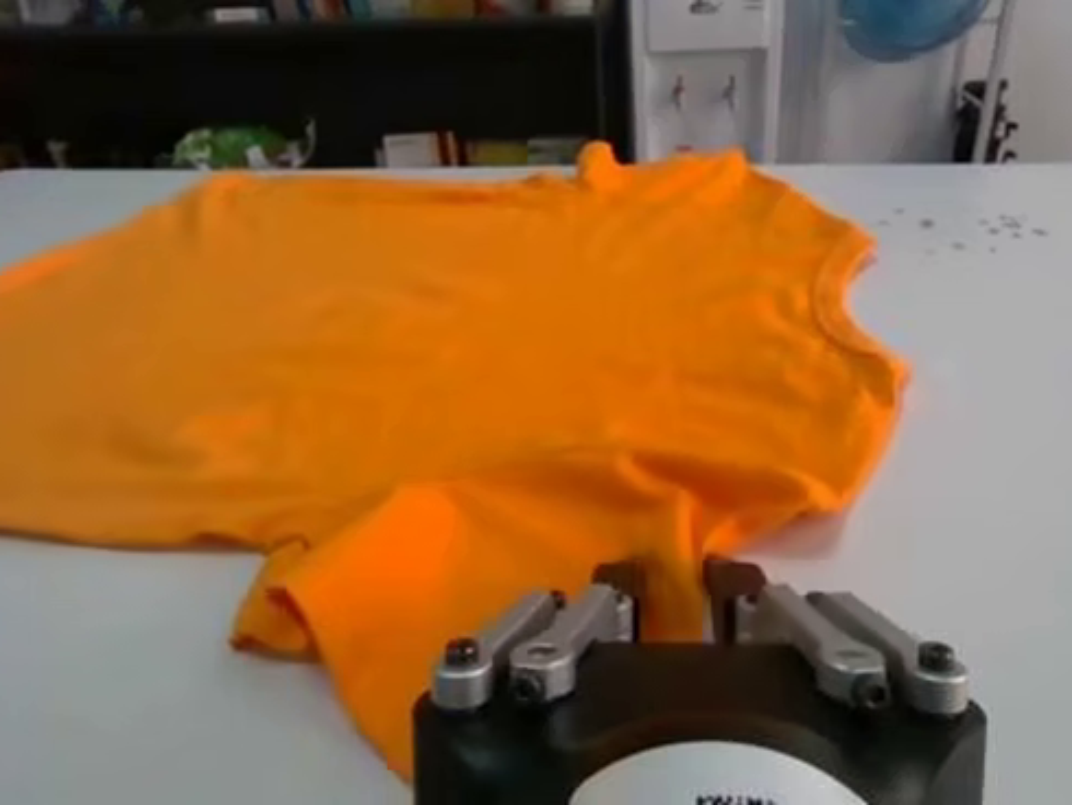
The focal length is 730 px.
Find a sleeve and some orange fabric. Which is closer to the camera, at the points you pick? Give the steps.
Sleeve: pixel (508, 532), depth ≈ 24.8 cm
Orange fabric: pixel (445, 390), depth ≈ 33.7 cm
Depths: 24.8 < 33.7
Answer: sleeve
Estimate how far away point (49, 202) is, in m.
0.618
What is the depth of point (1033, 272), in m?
0.422
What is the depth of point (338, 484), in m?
0.281
